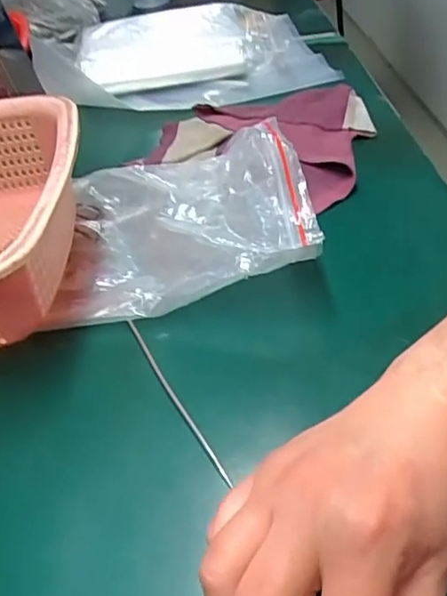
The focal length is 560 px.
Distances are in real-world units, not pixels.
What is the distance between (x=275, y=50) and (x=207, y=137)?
191 mm

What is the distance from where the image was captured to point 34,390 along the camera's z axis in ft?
1.157

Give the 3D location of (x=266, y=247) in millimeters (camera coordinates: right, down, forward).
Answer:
(27, -30, 341)

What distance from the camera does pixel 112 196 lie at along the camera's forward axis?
463 mm

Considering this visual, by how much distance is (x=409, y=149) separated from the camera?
0.493 metres

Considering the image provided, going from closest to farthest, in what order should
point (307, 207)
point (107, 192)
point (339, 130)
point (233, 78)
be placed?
point (307, 207) → point (107, 192) → point (339, 130) → point (233, 78)

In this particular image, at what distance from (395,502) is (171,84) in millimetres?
562

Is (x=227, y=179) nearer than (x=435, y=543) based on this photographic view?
No

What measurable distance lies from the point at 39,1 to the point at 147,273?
55.3cm

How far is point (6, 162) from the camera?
0.469 metres

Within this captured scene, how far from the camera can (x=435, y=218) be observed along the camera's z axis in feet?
1.339

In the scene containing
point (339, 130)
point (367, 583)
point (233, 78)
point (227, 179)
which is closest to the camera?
point (367, 583)

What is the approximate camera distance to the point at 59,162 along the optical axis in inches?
13.96

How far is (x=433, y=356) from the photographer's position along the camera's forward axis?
0.240m

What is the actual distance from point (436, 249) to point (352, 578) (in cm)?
27.4

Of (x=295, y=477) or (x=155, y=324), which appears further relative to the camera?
(x=155, y=324)

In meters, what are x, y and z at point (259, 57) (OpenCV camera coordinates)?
(0.042, -0.277, 0.654)

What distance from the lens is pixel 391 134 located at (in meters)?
0.519

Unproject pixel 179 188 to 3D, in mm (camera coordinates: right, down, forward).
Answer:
(-35, -88, 458)

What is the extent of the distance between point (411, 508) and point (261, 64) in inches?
22.73

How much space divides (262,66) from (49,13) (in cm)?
31.9

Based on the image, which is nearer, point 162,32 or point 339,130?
point 339,130

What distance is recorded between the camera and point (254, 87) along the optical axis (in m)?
0.629
